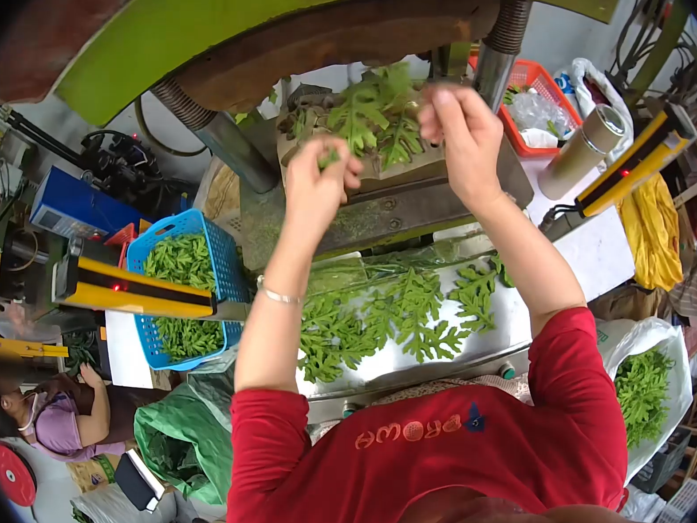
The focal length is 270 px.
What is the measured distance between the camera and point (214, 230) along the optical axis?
1.987 ft

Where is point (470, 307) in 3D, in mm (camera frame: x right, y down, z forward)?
(205, 77, 422)

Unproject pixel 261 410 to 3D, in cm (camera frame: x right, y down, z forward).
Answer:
(-9.6, 16.3, 25.8)

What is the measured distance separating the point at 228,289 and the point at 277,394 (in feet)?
1.23

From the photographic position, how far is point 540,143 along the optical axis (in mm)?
390

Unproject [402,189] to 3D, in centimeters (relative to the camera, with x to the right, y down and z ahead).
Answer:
(7.5, -10.1, 36.8)

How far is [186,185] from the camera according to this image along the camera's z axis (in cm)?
123.6

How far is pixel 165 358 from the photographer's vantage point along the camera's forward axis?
0.58 m

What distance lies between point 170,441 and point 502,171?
1091mm

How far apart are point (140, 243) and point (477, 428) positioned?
2.624 ft

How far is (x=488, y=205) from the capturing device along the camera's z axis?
23.4 centimetres

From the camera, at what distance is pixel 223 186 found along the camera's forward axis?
2.729 feet

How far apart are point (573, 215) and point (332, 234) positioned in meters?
0.36

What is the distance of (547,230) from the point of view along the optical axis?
0.35m

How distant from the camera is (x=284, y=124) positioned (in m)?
0.38

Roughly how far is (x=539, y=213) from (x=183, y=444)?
1147mm

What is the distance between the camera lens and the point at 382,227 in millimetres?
384
